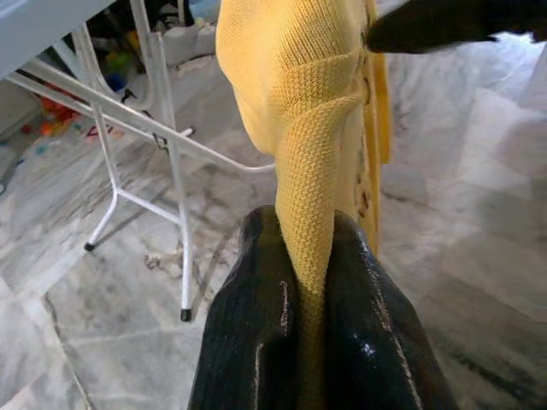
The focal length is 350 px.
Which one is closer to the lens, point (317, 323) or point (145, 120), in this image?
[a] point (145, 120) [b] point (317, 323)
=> b
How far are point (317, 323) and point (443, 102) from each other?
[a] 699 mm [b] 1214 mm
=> b
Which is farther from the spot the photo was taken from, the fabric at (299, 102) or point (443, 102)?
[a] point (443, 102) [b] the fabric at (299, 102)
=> a
